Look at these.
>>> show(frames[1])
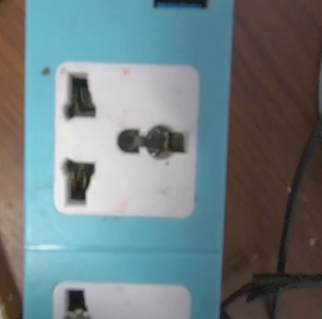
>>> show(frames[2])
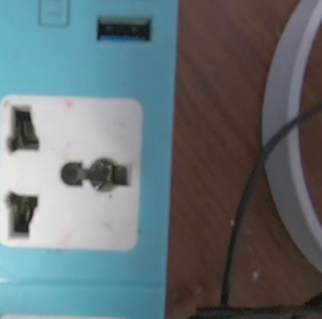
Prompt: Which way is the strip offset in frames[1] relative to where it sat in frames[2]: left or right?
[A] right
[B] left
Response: A

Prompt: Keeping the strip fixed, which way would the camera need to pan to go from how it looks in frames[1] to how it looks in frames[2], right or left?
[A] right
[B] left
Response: A

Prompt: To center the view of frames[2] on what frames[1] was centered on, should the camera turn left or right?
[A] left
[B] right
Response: A

